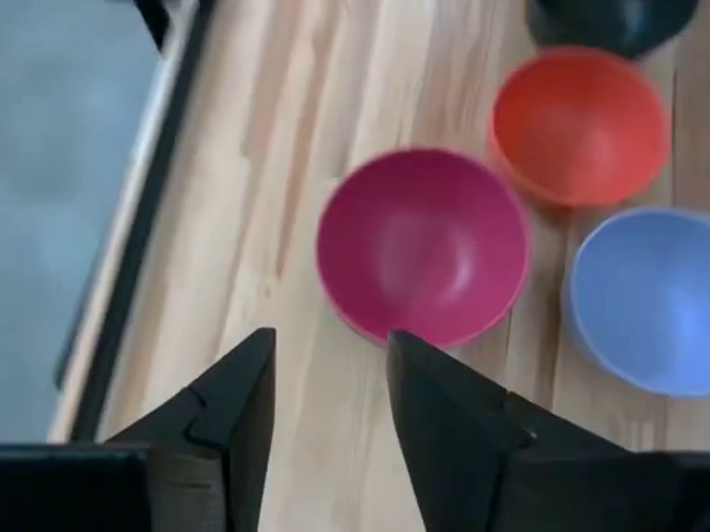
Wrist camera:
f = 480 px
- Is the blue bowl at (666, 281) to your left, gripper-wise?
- No
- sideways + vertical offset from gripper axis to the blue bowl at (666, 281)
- 12.5 in right; 3.9 in down
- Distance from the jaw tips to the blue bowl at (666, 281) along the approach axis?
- ~11.7 in
